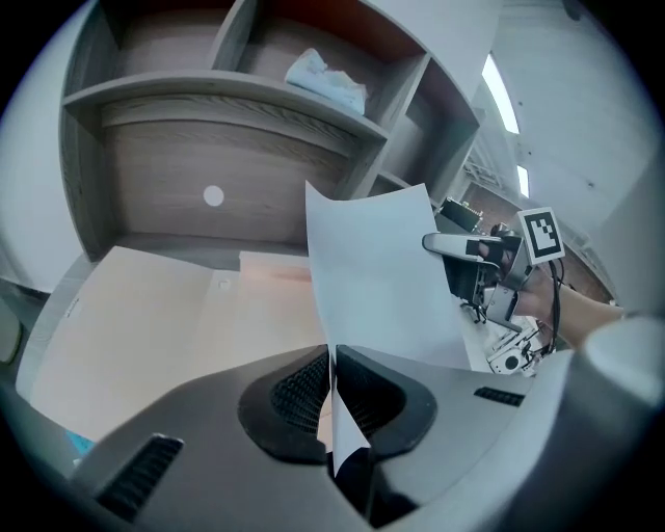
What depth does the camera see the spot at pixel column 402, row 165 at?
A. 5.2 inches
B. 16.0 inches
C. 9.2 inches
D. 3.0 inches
B
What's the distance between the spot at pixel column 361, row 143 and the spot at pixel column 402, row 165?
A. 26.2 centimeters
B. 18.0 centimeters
B
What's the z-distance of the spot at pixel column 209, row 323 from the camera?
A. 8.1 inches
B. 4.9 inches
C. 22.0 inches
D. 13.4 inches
A
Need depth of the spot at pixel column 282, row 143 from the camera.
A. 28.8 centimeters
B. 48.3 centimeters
A
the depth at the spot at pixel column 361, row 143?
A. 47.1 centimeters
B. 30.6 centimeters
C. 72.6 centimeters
B
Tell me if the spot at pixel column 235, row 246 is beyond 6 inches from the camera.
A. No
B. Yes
B
